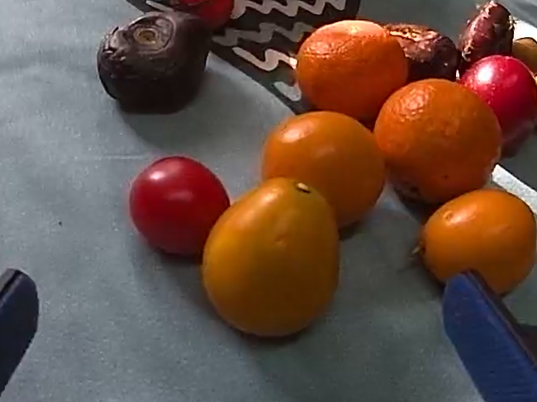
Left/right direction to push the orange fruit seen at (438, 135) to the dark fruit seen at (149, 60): left.
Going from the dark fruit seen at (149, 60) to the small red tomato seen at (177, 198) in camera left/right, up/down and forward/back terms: 0.6 in right, 1.8 in down and 1.7 in back.
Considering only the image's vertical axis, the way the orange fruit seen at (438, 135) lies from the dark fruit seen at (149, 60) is down.
